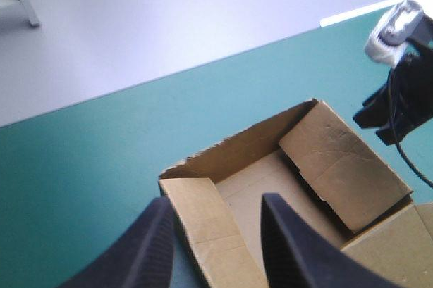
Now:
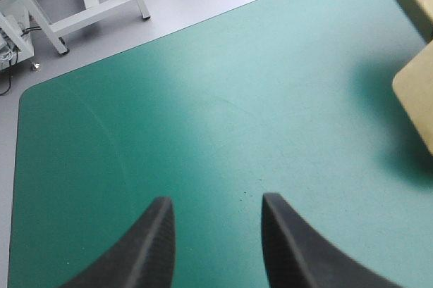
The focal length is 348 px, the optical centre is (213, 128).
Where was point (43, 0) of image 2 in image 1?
out of view
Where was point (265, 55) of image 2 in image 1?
[182, 150]
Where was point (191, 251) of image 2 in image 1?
out of view
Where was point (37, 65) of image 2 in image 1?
out of view
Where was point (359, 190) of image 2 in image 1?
out of view
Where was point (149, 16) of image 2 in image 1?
[38, 23]
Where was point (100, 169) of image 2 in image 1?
out of view
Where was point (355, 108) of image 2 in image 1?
hidden
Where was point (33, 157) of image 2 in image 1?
out of view
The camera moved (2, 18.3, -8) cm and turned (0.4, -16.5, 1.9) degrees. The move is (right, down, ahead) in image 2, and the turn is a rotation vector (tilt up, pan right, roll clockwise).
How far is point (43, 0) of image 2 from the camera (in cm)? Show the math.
Match in image 1: out of view, so can't triangulate
Estimated depth ≈ 284.1 cm
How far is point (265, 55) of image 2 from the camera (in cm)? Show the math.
Match in image 1: (182, 150)
Lens distortion: small
Corrected for the turn = (182, 150) rotated by (-0.4, 16.5, -1.9) degrees = (284, 152)
Parallax in y = 152 − 55 = 97 px
Pixels from centre = 152 − 128 = 24 px
Depth = (focal length × move down − pixels from centre × move ahead) / parallax = (348 × 18.3 − 24 × (-8)) / 97 = (6368.4 − (-192)) / 97 = 6560.4 / 97 = 67.6 cm
